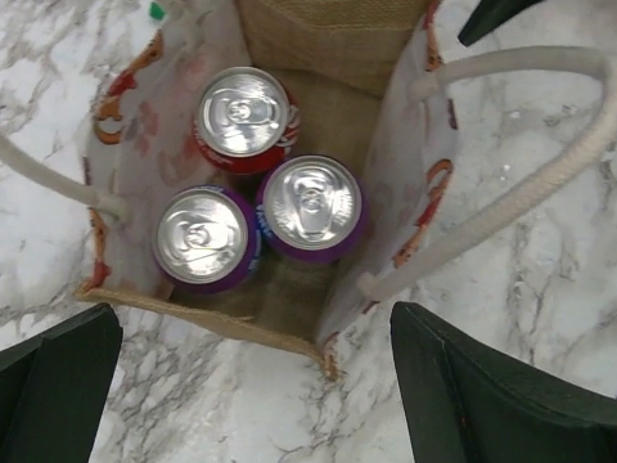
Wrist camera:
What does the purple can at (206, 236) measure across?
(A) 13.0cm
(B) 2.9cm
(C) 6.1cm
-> (C)
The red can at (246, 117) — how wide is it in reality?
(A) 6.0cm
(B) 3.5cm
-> (A)
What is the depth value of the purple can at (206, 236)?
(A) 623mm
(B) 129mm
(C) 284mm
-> (C)
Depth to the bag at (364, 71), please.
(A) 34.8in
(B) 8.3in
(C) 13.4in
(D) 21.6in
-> (C)
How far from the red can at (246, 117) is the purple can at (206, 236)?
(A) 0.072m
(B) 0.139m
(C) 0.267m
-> (A)
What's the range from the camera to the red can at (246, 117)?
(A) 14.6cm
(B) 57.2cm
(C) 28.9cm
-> (C)
